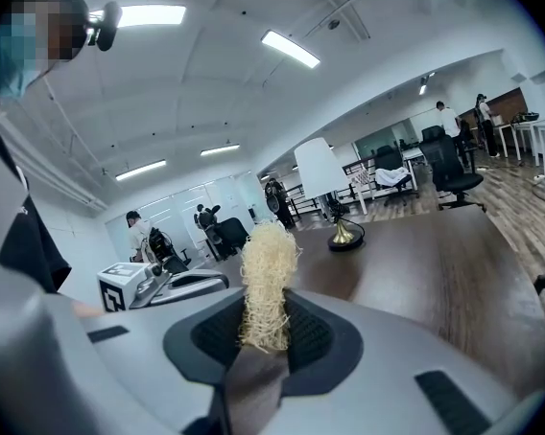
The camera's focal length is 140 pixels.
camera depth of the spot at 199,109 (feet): 9.8
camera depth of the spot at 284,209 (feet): 12.5
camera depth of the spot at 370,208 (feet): 8.8
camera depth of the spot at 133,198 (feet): 10.9
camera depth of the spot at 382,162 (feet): 8.5
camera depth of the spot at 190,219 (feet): 13.8
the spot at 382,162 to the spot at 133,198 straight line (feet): 21.7
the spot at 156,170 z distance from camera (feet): 12.4
